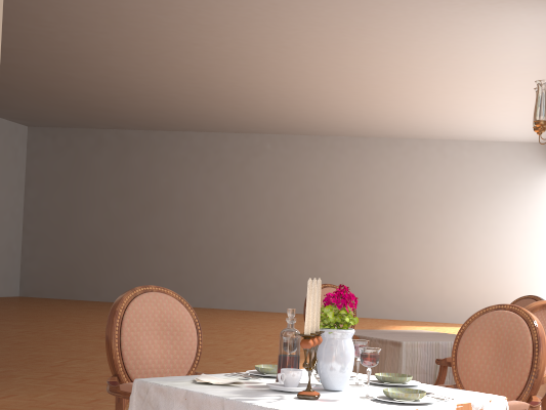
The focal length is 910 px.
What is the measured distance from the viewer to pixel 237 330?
46.5 feet

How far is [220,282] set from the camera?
20798 mm

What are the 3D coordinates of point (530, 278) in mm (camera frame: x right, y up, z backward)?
(5523, -1559, -19077)

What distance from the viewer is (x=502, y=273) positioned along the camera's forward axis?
757 inches

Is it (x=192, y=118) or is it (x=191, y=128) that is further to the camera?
(x=191, y=128)

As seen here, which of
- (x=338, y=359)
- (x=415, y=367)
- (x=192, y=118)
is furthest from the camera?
(x=192, y=118)

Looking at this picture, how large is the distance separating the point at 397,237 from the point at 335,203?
5.24ft

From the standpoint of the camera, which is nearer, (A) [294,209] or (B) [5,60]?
(B) [5,60]

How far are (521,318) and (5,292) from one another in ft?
64.4

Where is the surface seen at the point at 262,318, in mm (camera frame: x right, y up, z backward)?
(-200, -2225, -17845)

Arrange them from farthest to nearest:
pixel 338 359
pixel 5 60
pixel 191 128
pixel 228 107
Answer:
1. pixel 191 128
2. pixel 228 107
3. pixel 5 60
4. pixel 338 359

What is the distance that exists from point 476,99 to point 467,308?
5843mm

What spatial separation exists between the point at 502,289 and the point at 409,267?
2087 mm

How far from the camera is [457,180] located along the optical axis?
19633mm

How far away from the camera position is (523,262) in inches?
753

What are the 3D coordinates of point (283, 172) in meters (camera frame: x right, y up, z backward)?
(0.24, 0.72, -20.63)

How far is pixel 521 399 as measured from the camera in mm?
3094

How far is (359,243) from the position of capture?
20064mm

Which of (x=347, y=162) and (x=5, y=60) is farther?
(x=347, y=162)

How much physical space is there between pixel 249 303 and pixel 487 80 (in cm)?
891

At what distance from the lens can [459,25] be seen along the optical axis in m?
10.8

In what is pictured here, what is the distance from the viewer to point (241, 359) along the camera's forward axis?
9.85 metres

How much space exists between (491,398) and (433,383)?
2114 mm
